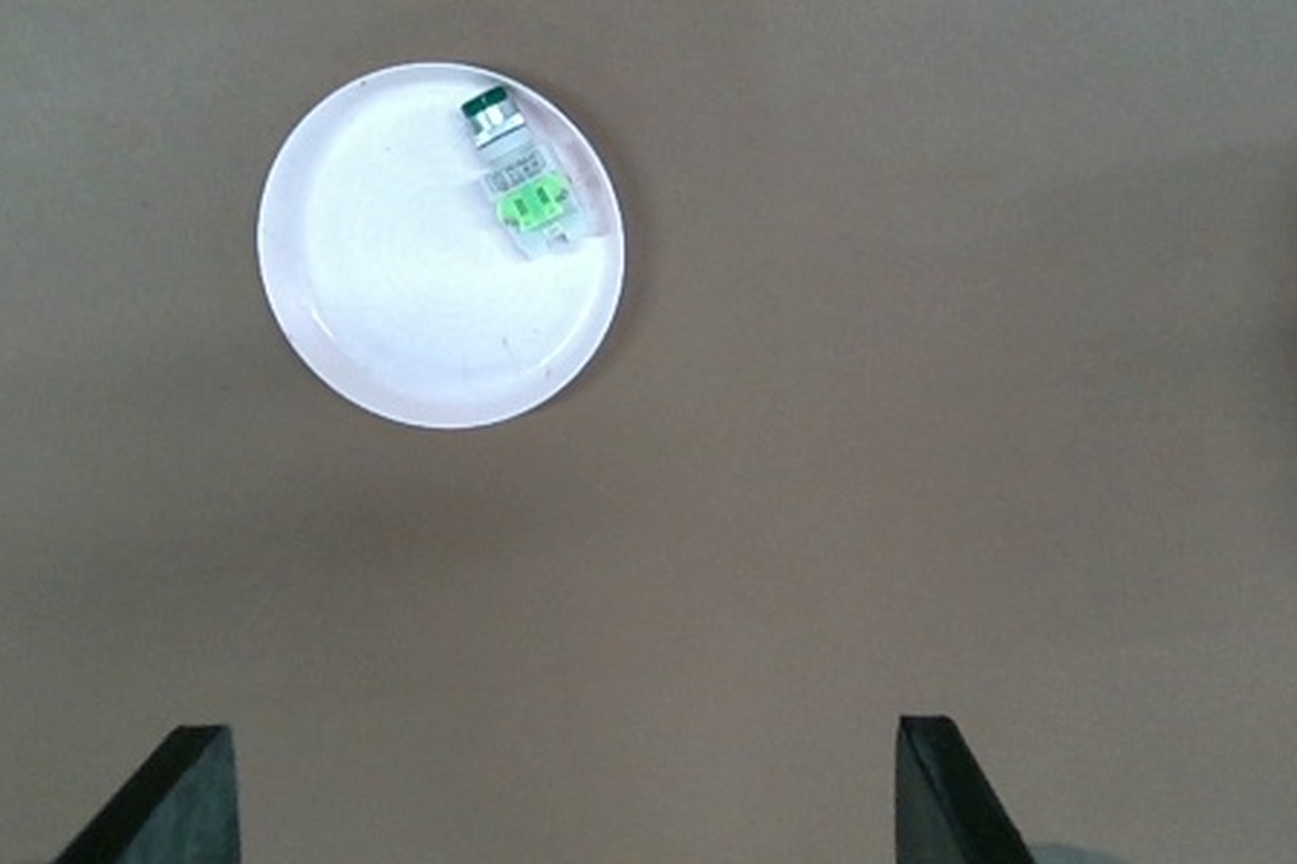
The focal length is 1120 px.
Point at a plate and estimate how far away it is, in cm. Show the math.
Pixel: (408, 296)
Endpoints: (258, 245), (622, 245)
Apparent size = 622 - 258 = 364 px
Actual size ≈ 18.5 cm
Distance = focal length · actual size / apparent size = 1120 · 18.5 / 364 = 56.9 cm
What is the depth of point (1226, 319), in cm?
57.0
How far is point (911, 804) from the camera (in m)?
0.141
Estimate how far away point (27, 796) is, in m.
0.657
